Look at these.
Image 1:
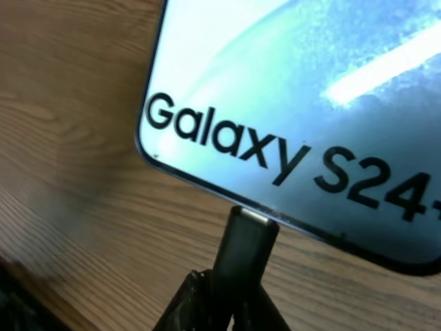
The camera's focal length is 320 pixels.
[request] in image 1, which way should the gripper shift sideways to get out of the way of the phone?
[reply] Left.
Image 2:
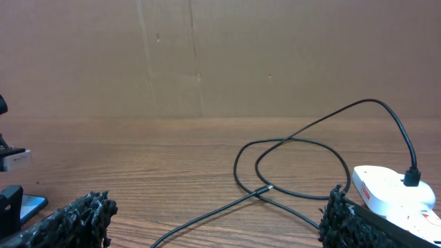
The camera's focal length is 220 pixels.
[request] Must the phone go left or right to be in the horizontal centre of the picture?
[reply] Right.
